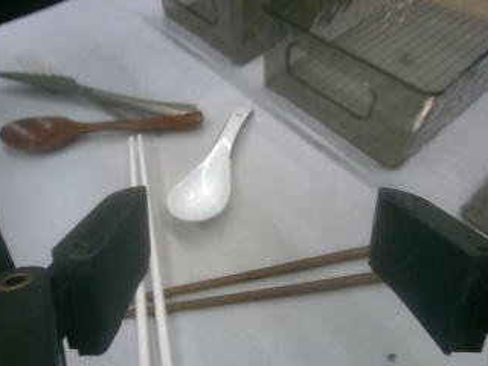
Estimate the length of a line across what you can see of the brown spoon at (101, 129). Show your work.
Real span: about 17.8 cm
Edges: (0, 137), (200, 122)
Span in the image = sqrt((200 - 0)^2 + (137 - 122)^2) = 201 px
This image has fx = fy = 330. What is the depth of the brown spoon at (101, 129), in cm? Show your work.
Distance = focal length * real span / span in the image = 330 * 17.8 / 201 = 29.2 cm
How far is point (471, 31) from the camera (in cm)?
34.9
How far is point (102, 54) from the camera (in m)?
0.379
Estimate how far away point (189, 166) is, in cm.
27.6
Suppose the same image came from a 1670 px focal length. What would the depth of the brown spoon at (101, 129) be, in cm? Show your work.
Distance = focal length * real span / span in the image = 1670 * 17.8 / 201 = 147.9 cm
